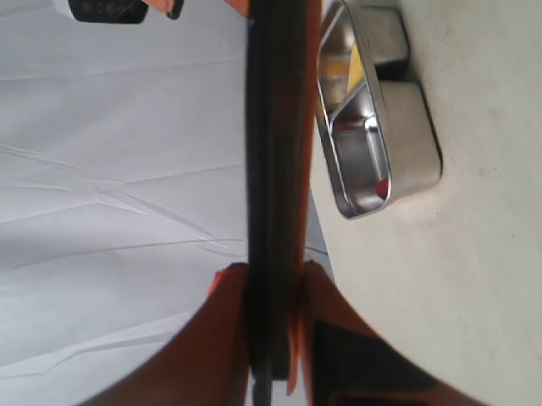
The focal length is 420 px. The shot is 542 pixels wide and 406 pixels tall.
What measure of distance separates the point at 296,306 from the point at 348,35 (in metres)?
0.457

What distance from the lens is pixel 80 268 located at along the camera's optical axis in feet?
2.450

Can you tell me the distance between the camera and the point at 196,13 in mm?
965

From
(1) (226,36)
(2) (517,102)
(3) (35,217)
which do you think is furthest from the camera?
(1) (226,36)

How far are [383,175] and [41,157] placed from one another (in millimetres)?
634

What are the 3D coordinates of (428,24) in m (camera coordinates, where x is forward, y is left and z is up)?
(0.394, -0.148, 0.149)

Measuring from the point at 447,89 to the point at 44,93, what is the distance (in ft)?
2.495

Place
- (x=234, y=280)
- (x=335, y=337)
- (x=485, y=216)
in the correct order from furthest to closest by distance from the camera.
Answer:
(x=485, y=216)
(x=234, y=280)
(x=335, y=337)

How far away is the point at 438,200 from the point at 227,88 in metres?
0.611

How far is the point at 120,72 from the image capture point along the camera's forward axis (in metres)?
0.878

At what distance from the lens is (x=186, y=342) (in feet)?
0.252

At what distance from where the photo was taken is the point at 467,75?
355 millimetres

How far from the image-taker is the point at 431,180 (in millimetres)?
400

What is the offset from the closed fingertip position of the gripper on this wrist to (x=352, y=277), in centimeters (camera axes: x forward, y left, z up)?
(54.5, -13.0, -11.6)

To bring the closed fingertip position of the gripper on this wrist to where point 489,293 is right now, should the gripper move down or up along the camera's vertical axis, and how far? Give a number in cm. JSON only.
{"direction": "down", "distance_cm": 6.4}

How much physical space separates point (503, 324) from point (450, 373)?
12.1 centimetres

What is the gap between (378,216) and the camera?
0.543 metres

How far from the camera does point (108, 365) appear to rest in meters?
0.710

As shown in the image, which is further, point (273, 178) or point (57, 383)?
point (57, 383)

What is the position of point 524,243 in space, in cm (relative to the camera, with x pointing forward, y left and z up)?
(32.3, -19.5, -4.5)

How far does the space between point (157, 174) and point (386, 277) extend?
0.489m

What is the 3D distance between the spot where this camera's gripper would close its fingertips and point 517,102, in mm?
277

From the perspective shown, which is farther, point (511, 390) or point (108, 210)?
point (108, 210)

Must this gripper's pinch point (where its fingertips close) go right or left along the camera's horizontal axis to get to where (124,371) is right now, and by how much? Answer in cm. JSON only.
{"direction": "left", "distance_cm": 24.7}

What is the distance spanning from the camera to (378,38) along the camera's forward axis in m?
0.416

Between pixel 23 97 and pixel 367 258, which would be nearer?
pixel 367 258

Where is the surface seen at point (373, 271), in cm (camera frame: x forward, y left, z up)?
(58.5, -14.6, -12.2)
